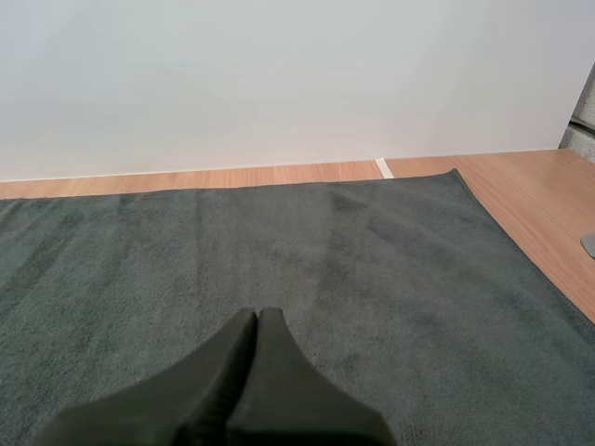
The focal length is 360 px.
Question: How far off is the surface at (30, 143) from whoever took this picture? Answer in a sentence.
Answer: Along the camera's viewing axis, the surface at (30, 143) is 17.2 inches out.

Question: What's the camera depth reading for the surface at (127, 61)? Answer in a sentence.
Answer: The surface at (127, 61) has a depth from the camera of 15.4 inches.

Question: Is it the surface at (180, 304) or the surface at (208, 179) that's closer to the camera? Answer in a sentence.
Answer: Of the surface at (180, 304) and the surface at (208, 179), the lower depth value goes to the surface at (180, 304).

Question: Okay, the surface at (578, 107) versus the surface at (504, 255): which one's closer to the camera? Answer in a sentence.
Answer: The nearer to the camera, of the surface at (578, 107) and the surface at (504, 255), is the surface at (504, 255).

Question: Give me the depth of the surface at (190, 251). Answer in a sentence.
Answer: Judging by eye, the surface at (190, 251) is 13.3 inches from the camera.

